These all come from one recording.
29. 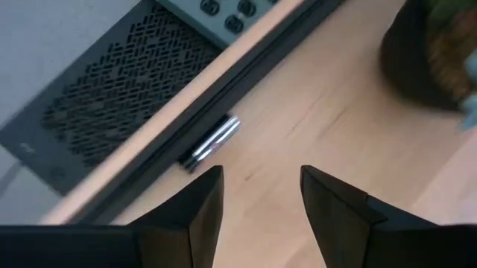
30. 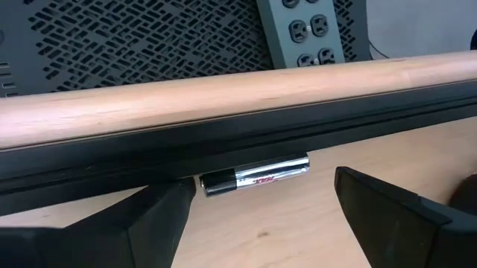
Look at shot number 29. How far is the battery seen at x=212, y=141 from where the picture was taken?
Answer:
0.168 m.
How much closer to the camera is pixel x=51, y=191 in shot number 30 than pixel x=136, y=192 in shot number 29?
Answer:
0.081 m.
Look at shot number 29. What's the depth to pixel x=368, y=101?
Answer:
0.192 m.
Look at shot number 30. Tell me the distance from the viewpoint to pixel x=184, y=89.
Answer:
0.086 m.
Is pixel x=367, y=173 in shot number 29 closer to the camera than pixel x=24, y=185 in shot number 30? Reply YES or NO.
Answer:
NO.
